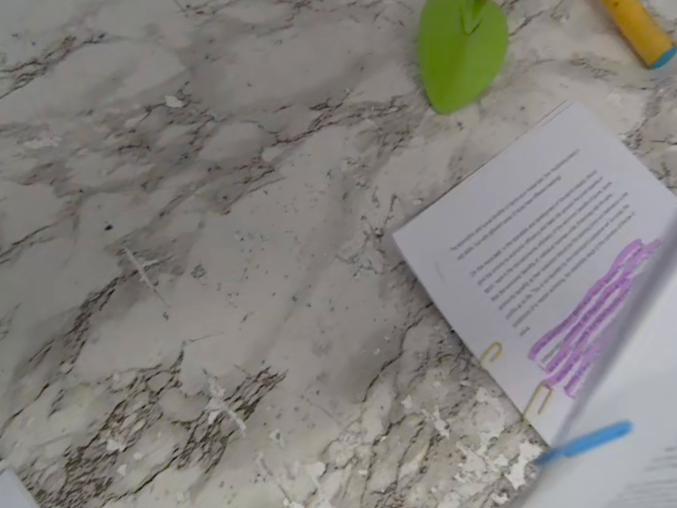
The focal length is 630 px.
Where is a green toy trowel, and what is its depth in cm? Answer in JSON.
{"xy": [464, 36], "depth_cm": 47.4}
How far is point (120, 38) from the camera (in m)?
0.44
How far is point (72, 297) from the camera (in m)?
0.35
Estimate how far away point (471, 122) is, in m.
0.47
